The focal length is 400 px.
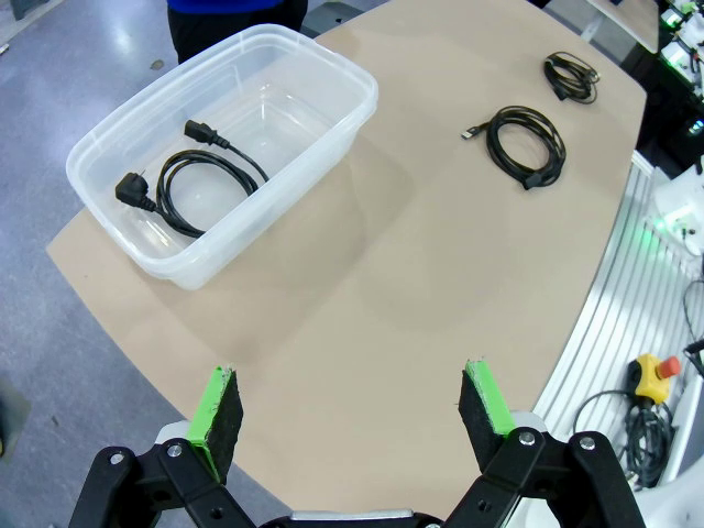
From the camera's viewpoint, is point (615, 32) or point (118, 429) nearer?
point (118, 429)

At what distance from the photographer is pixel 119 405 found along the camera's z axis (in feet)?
3.670

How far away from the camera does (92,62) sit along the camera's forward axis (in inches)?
66.04

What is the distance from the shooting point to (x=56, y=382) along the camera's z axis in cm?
110.4

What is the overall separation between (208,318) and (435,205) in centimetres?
31.9

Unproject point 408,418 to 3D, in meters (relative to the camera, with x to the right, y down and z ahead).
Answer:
(0.063, 0.159, 0.410)

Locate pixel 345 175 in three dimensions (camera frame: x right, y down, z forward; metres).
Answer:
(-0.007, -0.127, 0.514)

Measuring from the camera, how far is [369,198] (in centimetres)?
50.6

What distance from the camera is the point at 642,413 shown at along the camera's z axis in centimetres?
57.0

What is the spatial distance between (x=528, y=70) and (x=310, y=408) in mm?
743

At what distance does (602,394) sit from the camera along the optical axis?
23.85 inches

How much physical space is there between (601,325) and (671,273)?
32.3 centimetres

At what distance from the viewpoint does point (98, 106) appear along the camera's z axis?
1564mm

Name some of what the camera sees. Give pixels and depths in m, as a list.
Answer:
- coil (571, 77): 0.714 m
- red stop button (651, 377): 0.566 m

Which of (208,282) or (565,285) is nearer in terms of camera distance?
(208,282)

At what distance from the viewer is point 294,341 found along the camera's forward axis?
0.425 meters

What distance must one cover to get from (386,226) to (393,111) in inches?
8.02

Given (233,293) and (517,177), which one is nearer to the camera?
(233,293)
